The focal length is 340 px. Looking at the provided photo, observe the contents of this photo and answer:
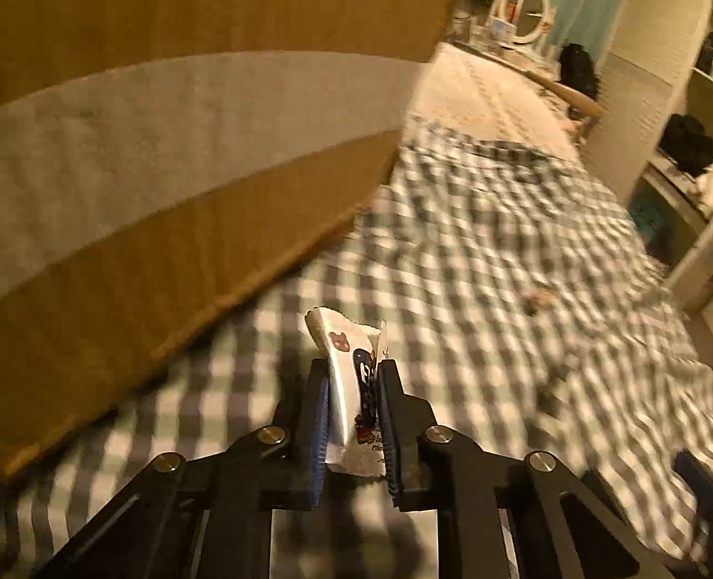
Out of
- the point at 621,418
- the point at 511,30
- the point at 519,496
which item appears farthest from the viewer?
the point at 511,30

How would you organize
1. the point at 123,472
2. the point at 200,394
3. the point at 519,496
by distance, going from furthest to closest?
the point at 200,394
the point at 123,472
the point at 519,496

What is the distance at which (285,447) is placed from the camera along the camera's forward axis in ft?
0.257

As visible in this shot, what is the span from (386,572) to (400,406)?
2.64 inches

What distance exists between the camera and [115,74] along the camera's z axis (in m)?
0.035

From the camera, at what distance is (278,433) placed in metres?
0.081

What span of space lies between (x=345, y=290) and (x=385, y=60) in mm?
112

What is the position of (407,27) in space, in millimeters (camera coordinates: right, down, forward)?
(17, -86, 88)

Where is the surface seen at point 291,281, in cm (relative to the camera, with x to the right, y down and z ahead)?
(-3.3, -0.4, 17.0)

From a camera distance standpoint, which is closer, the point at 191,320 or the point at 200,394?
the point at 191,320

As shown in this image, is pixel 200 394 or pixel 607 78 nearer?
pixel 200 394

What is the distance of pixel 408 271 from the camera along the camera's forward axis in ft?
0.670

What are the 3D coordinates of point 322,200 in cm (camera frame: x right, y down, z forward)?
(-1.3, -3.3, 12.6)

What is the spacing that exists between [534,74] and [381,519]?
1717mm

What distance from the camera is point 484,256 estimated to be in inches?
9.42

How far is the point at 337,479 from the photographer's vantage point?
115 millimetres

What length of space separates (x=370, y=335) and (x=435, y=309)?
0.067m

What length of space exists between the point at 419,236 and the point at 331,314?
0.116 m

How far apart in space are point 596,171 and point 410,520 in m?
2.609

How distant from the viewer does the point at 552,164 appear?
0.964ft

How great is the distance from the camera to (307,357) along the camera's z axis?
5.70 inches

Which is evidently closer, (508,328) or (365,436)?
(365,436)

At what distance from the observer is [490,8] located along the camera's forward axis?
1.483 m
